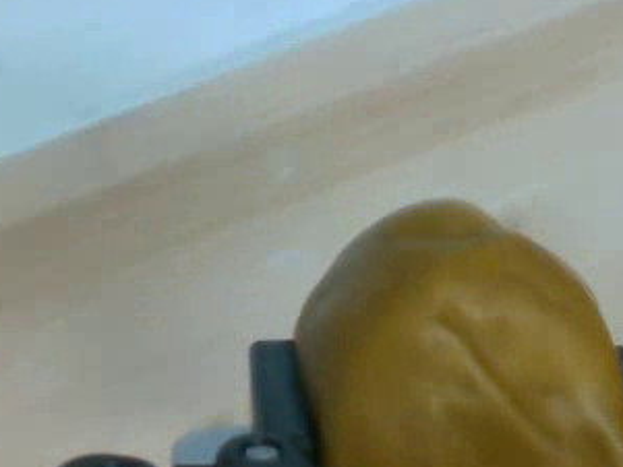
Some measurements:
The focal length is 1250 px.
**Where along the depth axis is point (236, 383), counting from the camera?
Options: 34.7 cm | 64.6 cm | 120.1 cm | 223.6 cm**
34.7 cm

**If I'm looking through this camera, how far away is point (344, 445)?
Options: 9.2 cm | 14.6 cm | 5.8 cm | 23.1 cm**
14.6 cm

**Could you estimate how far point (79, 48) is from the camera?
Options: 36.9 cm | 21.4 cm**
36.9 cm

**From the camera, how far is point (479, 445)?
Options: 7.2 cm | 28.3 cm | 14.3 cm | 56.1 cm**
14.3 cm

**Point (92, 418) or point (553, 434), which one's closer?
Options: point (92, 418) | point (553, 434)**
point (553, 434)

**how far is point (79, 48) from point (236, 383) in real life
Options: 7.4 cm | 11.1 cm**
11.1 cm

